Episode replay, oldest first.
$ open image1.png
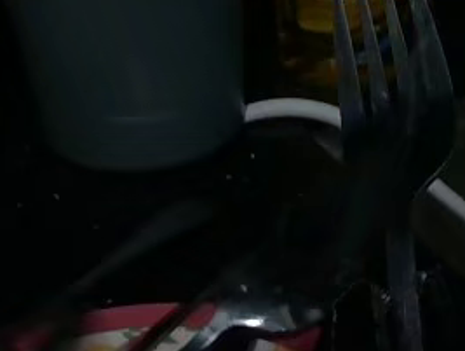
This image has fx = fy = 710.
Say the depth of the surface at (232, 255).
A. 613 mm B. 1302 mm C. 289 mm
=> C. 289 mm
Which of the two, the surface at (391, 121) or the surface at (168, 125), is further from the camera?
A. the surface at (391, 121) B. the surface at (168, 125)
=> B. the surface at (168, 125)
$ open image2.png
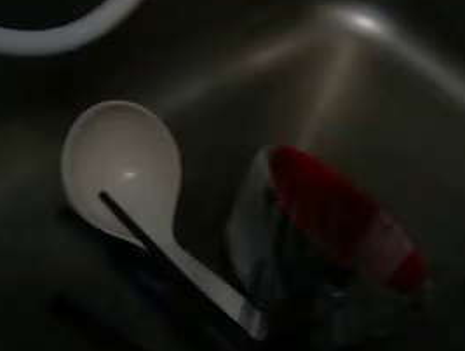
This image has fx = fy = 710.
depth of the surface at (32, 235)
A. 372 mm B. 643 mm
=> A. 372 mm
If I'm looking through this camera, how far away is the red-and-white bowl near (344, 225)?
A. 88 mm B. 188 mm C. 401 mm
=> C. 401 mm
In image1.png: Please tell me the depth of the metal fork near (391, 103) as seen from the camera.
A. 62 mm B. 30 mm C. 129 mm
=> C. 129 mm
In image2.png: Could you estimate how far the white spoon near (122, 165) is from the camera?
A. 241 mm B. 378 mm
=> B. 378 mm
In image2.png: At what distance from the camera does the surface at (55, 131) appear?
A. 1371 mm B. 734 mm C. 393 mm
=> C. 393 mm
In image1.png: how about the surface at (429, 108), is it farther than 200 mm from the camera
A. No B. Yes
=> A. No
